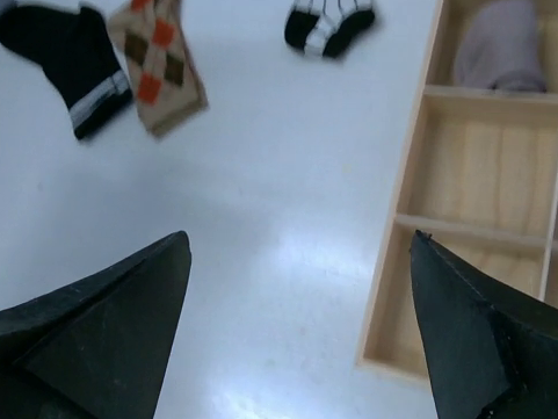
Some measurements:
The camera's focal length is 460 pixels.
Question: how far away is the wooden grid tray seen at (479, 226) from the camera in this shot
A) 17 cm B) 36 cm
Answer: B

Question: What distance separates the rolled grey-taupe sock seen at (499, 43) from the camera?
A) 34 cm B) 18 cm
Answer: A

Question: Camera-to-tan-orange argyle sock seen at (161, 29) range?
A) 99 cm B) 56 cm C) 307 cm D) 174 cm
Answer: B

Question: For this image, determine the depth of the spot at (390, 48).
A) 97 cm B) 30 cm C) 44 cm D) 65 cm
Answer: C

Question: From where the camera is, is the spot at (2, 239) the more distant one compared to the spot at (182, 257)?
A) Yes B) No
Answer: A

